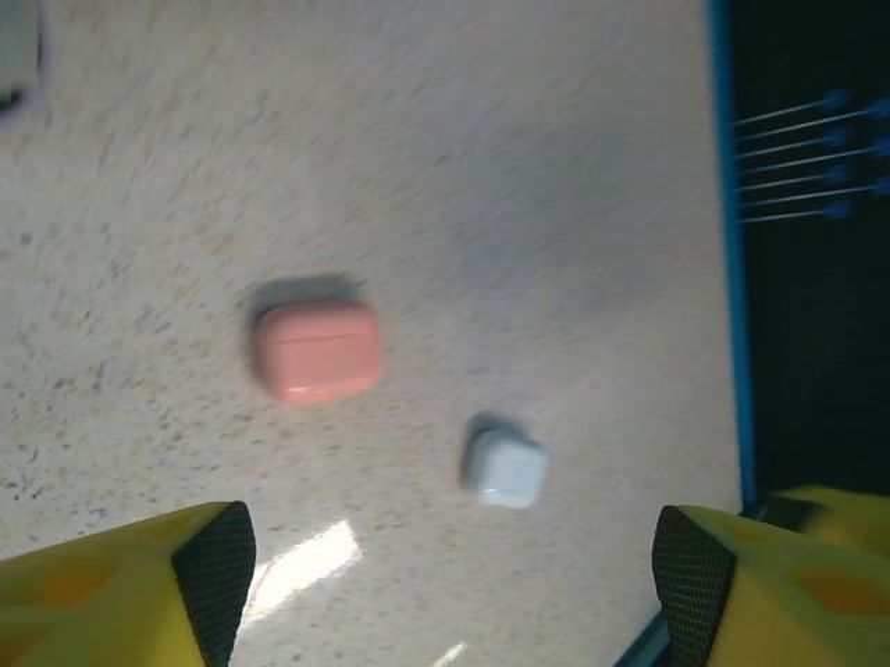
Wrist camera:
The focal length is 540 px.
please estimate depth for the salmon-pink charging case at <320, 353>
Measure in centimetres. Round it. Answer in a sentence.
In this image, the depth of the salmon-pink charging case at <320, 353> is roughly 24 centimetres.
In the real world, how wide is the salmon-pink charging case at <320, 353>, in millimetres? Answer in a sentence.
The width across the salmon-pink charging case at <320, 353> works out to 57 millimetres.
